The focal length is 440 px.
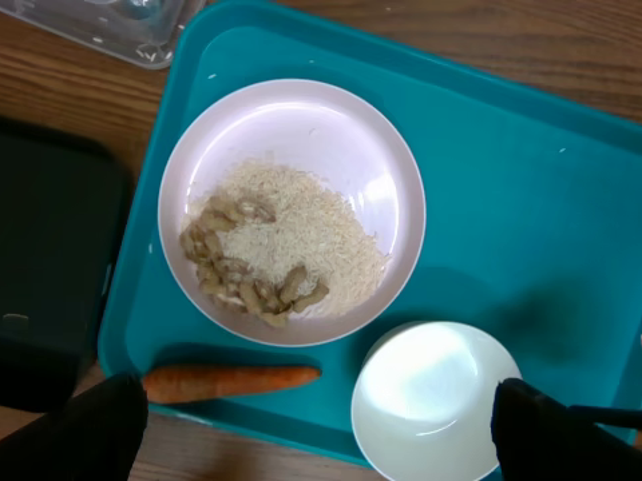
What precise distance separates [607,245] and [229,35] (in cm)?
32.6

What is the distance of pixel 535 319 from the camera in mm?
337

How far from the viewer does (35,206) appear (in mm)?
310

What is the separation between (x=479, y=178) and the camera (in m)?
0.326

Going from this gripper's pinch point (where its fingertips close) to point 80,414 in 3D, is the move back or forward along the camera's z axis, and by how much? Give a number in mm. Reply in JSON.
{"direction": "back", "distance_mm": 24}

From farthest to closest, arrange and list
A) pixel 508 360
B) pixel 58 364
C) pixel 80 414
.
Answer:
pixel 58 364 → pixel 508 360 → pixel 80 414

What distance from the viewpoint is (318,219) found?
313 millimetres

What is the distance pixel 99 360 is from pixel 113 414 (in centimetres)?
26.0

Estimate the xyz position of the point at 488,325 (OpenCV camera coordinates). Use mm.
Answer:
(130, 66, 335)

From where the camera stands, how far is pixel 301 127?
1.023ft

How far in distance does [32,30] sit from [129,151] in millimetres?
108

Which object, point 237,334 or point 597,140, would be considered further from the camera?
point 597,140

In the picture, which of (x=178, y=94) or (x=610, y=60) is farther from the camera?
(x=610, y=60)

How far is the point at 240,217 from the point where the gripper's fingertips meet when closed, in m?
0.223

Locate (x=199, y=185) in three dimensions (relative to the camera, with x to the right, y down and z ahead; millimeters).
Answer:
(-86, -39, 309)

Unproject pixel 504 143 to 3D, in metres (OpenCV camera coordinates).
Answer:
(0.138, -0.073, 0.325)

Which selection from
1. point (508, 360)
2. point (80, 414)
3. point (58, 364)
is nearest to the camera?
point (80, 414)

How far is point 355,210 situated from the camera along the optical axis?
1.046ft

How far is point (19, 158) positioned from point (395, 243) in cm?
27.7

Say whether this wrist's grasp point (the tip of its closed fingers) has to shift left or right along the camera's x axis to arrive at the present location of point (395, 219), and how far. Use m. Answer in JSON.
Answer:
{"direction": "right", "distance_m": 0.055}

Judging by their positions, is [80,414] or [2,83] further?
[2,83]

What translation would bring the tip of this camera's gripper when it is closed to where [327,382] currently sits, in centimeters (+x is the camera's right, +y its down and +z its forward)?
(0.6, 7.5, 23.7)

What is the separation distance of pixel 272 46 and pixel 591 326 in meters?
0.325

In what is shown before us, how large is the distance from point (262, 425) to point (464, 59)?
312 millimetres

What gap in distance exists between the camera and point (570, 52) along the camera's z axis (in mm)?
326

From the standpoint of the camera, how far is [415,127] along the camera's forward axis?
1.053 ft

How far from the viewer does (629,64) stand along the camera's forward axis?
0.328 meters
